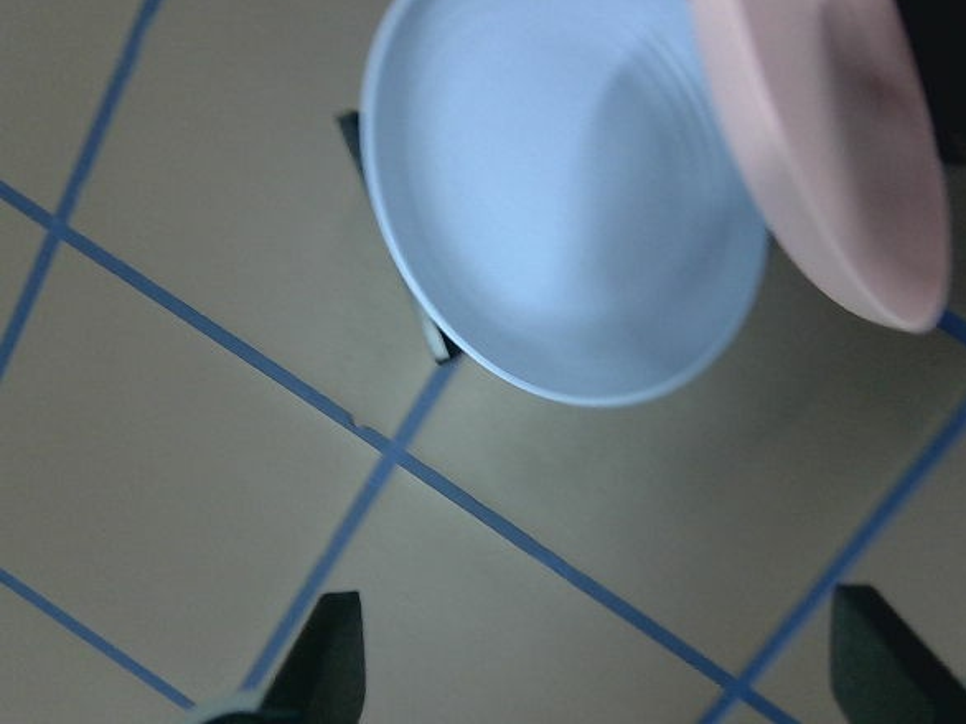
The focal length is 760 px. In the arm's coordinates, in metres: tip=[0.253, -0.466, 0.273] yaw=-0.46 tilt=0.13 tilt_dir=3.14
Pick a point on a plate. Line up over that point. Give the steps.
Plate: pixel (572, 228)
Where the gripper would land: (613, 376)
Offset right in the picture: about -0.020 m
Offset up in the picture: about 0.069 m
Picture right, in the arm's axes = (cos(yaw), sin(yaw)) = (cos(-0.46), sin(-0.46)) = (0.896, -0.444)
Picture up, in the arm's axes = (-sin(yaw), cos(yaw)) = (0.444, 0.896)
Move = offset right * picture right + offset up * picture up = -0.020 * (0.896, -0.444) + 0.069 * (0.444, 0.896) = (0.013, 0.071) m
Target = tip + move = (0.253, -0.466) + (0.013, 0.071) = (0.266, -0.395) m
Length of the move = sqrt(0.013^2 + 0.071^2) = 0.072 m
Lined up before moving (within 0.02 m)? 0.072 >= 0.02, so no
